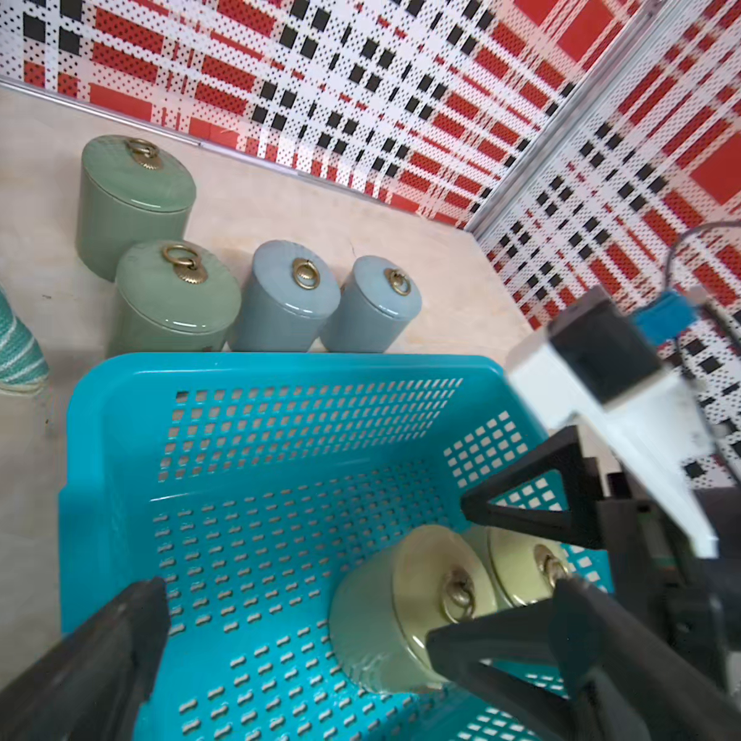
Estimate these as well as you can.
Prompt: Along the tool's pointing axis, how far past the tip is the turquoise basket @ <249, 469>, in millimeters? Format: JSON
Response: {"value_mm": 185}

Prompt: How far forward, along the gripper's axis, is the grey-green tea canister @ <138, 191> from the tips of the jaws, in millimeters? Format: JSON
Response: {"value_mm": 269}

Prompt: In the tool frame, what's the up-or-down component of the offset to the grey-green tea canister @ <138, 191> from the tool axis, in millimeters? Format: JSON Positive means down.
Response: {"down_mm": -56}

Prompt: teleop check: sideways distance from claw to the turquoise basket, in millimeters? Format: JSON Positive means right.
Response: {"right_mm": -80}

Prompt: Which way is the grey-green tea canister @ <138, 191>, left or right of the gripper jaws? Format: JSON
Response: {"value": "left"}

